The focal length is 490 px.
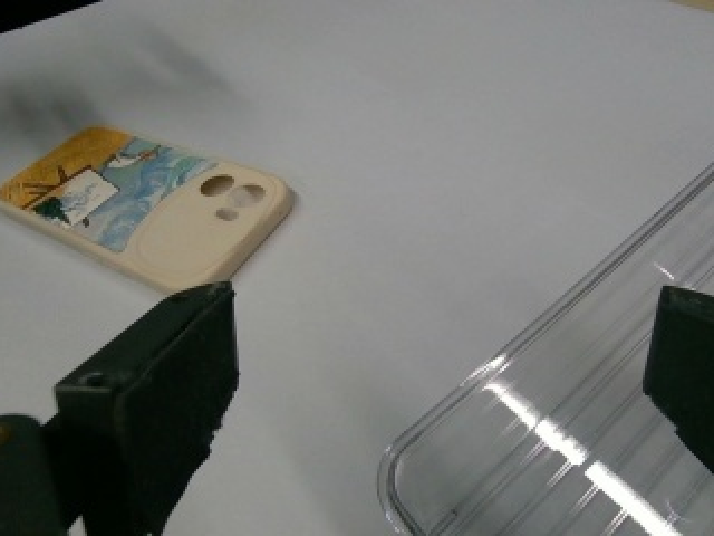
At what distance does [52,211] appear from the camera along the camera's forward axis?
27.5 cm

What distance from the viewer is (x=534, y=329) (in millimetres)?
178

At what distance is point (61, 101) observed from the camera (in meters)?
0.361

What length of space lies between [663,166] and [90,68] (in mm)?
402

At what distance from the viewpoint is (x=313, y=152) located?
273mm

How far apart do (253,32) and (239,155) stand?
0.148m

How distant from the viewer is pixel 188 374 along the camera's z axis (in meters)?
0.070

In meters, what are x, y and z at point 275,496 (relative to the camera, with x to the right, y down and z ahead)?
(-0.027, 0.077, 0.164)

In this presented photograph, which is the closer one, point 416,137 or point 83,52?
point 416,137

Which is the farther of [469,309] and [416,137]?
[416,137]

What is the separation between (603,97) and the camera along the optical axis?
25.8 cm

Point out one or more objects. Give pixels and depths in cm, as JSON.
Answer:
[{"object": "tray", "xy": [592, 396], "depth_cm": 16.2}]

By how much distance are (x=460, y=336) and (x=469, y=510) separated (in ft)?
0.204

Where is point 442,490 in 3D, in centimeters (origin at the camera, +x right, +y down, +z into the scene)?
(2.8, 7.2, 15.4)

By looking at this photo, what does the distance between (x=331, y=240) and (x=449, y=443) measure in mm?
108

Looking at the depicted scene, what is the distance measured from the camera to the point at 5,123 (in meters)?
0.355

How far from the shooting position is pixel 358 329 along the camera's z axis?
0.197m

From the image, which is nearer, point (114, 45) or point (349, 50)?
point (349, 50)
